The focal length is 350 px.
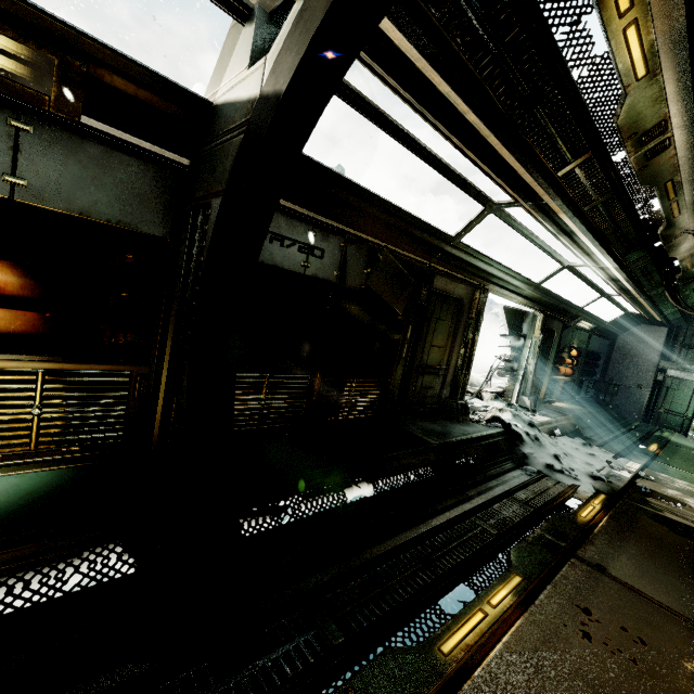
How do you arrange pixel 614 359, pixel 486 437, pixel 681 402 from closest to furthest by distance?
pixel 486 437
pixel 681 402
pixel 614 359

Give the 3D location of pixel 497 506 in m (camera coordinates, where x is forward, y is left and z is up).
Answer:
(4.68, -2.03, -2.16)

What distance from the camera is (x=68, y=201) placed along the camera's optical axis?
8.73 feet

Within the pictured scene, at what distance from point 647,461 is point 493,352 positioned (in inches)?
550

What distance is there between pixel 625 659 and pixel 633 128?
15.5 ft

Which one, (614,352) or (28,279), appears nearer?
(28,279)

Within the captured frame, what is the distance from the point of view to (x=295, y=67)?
74.6 inches

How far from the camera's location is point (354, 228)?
4441 millimetres

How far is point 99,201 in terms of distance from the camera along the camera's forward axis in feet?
9.12

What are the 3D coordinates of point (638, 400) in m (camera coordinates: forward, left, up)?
(14.62, -12.27, -2.26)

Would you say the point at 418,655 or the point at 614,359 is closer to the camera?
the point at 418,655

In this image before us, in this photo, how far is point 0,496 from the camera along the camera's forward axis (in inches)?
96.3

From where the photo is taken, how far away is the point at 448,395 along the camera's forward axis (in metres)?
7.10

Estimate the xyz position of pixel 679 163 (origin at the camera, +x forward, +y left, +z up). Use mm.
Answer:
(4145, -3970, 2195)

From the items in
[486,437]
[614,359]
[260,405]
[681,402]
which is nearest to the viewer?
[260,405]

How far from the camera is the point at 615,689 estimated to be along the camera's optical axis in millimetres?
2439

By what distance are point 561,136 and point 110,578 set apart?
5.20 m

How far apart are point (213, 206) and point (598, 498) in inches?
270

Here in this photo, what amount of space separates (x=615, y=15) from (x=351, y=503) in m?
4.64

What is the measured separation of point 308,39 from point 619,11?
2.28 metres

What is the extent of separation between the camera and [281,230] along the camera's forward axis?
3873 millimetres

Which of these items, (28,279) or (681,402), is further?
(681,402)

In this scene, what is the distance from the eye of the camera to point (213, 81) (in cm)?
282
